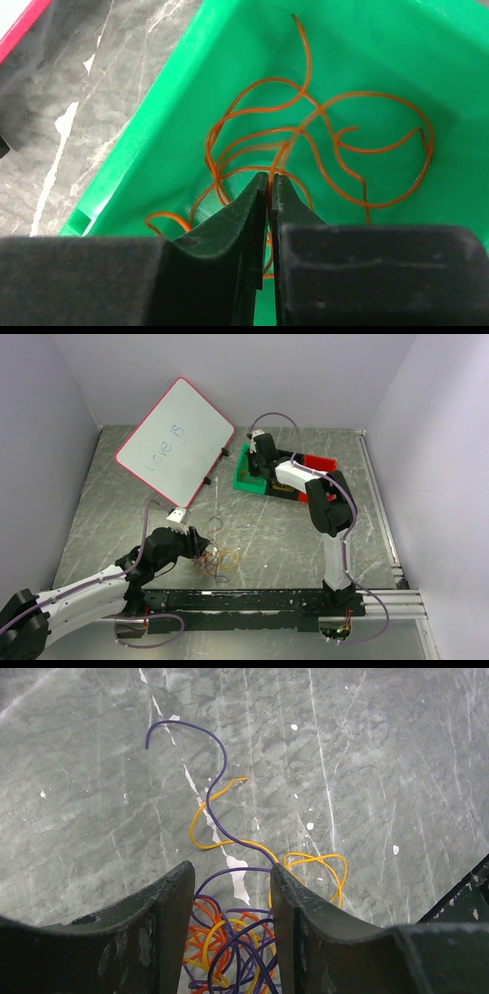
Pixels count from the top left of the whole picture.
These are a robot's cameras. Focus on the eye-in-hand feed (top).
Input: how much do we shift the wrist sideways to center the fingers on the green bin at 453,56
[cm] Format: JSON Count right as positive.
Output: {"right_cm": 6.2}
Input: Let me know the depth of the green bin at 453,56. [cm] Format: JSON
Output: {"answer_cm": 11.2}
